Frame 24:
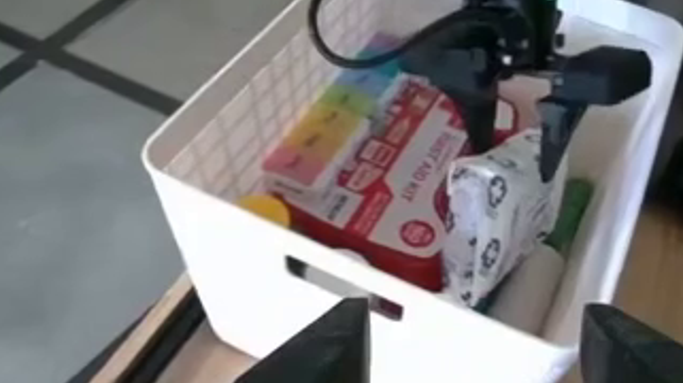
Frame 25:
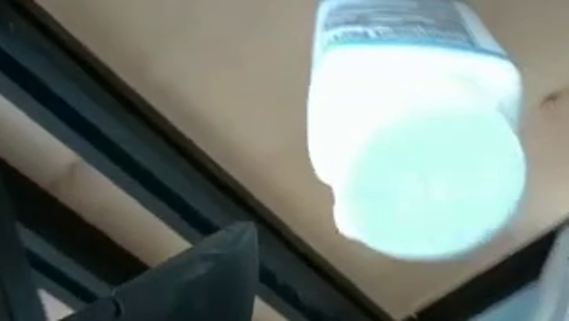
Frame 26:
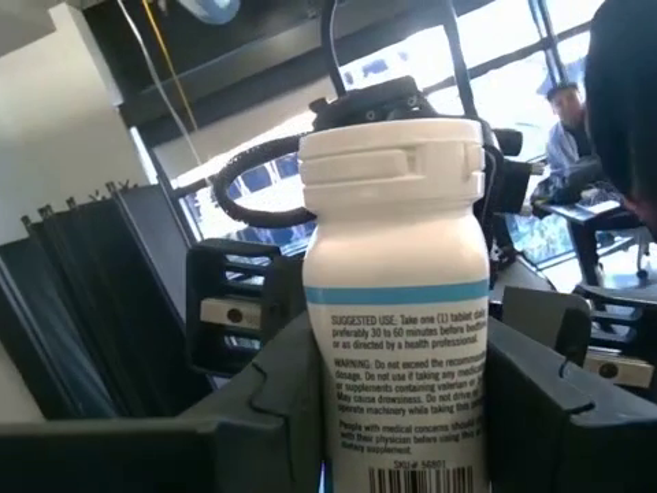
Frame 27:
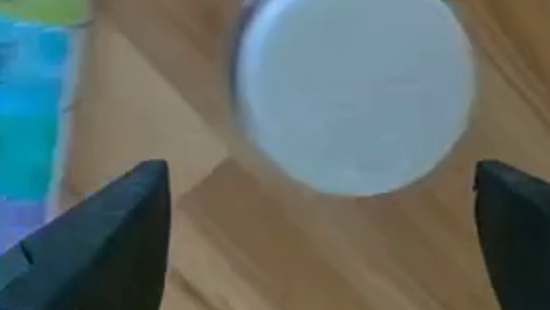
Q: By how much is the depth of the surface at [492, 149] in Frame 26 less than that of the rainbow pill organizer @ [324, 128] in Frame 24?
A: 436mm
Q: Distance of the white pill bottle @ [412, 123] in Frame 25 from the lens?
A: 108mm
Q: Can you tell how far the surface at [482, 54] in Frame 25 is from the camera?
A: 121mm
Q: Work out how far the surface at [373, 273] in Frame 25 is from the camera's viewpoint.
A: 232mm
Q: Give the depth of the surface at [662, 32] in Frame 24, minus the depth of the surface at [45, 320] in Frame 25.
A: 444mm
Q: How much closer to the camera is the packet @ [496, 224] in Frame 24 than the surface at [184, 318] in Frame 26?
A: 2401mm
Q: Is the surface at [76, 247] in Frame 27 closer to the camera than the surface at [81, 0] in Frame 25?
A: yes
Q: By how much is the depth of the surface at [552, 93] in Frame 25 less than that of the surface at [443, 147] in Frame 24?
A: 449mm
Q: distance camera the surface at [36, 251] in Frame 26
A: 2912mm
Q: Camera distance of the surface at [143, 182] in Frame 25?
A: 194mm
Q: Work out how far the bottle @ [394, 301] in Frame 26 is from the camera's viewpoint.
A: 77mm
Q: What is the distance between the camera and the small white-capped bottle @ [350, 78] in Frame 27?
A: 139mm
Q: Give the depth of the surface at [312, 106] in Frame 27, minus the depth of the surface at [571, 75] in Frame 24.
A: -293mm
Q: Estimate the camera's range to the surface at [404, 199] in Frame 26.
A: 79mm
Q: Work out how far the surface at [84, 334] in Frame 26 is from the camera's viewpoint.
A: 2860mm
